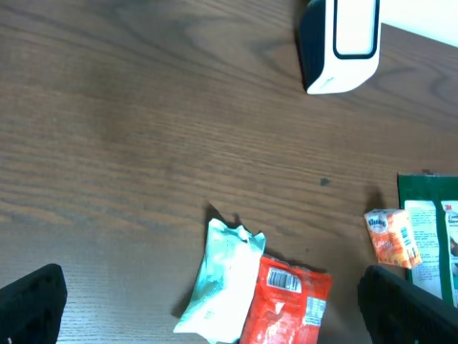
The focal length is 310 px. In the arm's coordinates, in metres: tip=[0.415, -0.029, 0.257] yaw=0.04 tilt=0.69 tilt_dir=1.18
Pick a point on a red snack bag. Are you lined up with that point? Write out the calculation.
Red snack bag: at (293, 288)
Spot straight below the gripper: (129, 238)
Error right in the image ~ 0.189 m
Error up in the image ~ -0.058 m
Image right, in the arm's axes = (cos(yaw), sin(yaw)) = (cos(0.04), sin(0.04)) = (0.999, 0.040)
Image up, in the arm's axes = (-sin(yaw), cos(yaw)) = (-0.040, 0.999)
Move = error right * image right + error up * image up = 0.189 * (0.999, 0.040) + (-0.058) * (-0.040, 0.999) = (0.191, -0.050) m
Goal = tip + move = (0.415, -0.029) + (0.191, -0.050) = (0.606, -0.079) m
Distance to move = sqrt(0.191**2 + (-0.050)**2) = 0.197 m
Lined up (within 0.02 m)? 0.197 >= 0.02, so no
